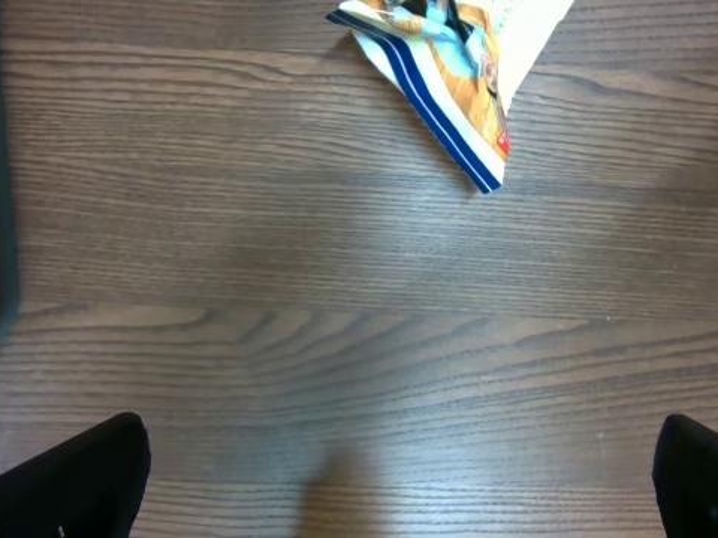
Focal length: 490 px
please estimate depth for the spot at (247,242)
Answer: Looks like 12.5in.
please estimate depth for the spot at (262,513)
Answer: Looks like 13.3in.
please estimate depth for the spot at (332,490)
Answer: Looks like 13.2in.
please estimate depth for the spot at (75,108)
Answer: Looks like 12.2in.
